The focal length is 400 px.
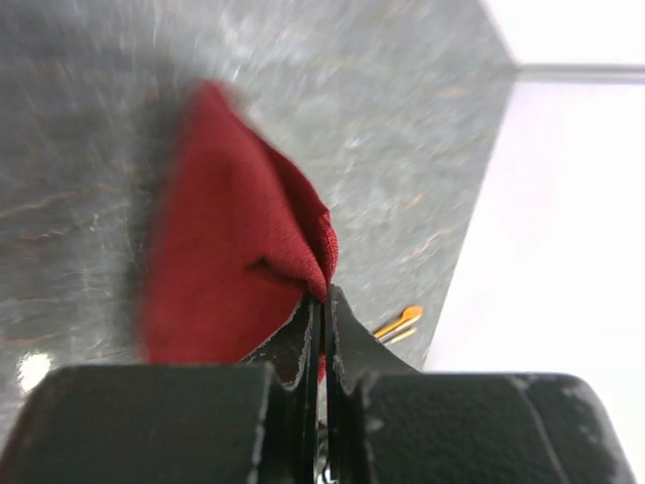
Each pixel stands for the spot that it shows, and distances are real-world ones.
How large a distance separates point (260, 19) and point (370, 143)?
0.692 feet

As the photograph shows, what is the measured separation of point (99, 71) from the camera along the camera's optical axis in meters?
0.256

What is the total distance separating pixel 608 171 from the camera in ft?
2.416

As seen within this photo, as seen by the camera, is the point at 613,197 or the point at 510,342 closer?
the point at 613,197

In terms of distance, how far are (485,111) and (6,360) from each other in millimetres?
779

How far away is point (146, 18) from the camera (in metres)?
0.268

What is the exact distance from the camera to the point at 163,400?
33mm

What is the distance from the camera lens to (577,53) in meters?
0.727

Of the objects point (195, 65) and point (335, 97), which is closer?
point (195, 65)

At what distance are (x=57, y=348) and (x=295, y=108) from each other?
289mm

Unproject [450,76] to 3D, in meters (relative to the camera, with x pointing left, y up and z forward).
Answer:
(-0.190, 0.259, 0.608)

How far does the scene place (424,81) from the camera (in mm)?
555

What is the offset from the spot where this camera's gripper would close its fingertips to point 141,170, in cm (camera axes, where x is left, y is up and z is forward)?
(13.9, 7.3, 14.7)

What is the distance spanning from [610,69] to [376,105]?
0.556 m

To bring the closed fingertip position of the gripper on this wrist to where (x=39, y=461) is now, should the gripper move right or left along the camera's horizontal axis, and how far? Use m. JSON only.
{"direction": "left", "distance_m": 0.020}

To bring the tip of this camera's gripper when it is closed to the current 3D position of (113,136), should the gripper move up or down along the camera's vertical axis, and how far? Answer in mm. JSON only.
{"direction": "up", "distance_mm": 93}

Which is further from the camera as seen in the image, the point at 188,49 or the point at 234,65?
the point at 234,65

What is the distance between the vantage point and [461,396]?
0.109 ft

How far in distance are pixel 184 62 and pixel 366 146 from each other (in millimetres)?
256

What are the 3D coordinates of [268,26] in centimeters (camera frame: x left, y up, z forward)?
(5.2, 18.9, 34.2)

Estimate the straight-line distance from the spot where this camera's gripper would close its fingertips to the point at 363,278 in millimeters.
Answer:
440

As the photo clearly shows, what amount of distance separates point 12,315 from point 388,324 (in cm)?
54.4

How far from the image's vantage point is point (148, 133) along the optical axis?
0.958 ft

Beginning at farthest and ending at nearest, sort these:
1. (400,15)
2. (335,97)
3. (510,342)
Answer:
(510,342) > (400,15) > (335,97)

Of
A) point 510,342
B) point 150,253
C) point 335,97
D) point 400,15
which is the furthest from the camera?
point 510,342

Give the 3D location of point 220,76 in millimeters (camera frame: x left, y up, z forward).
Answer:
(88, 137, 322)

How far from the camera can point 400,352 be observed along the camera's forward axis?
774 mm
